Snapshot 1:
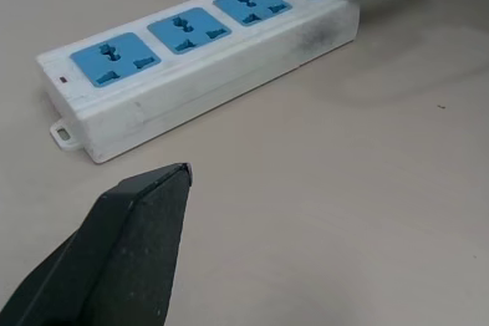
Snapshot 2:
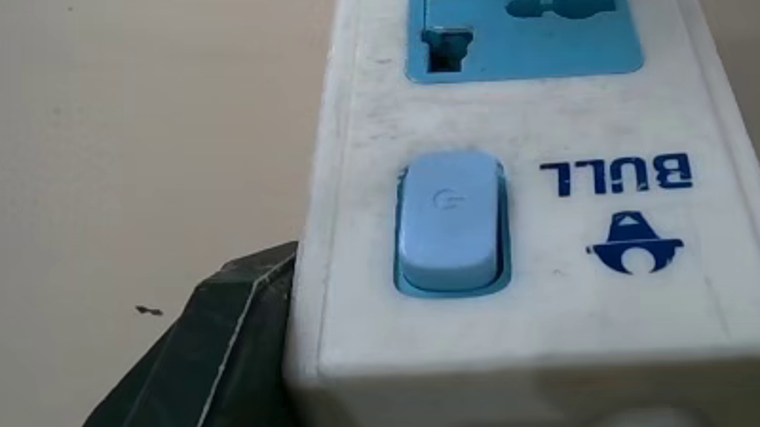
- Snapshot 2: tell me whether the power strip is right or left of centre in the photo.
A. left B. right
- B
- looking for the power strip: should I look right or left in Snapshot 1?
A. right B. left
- B
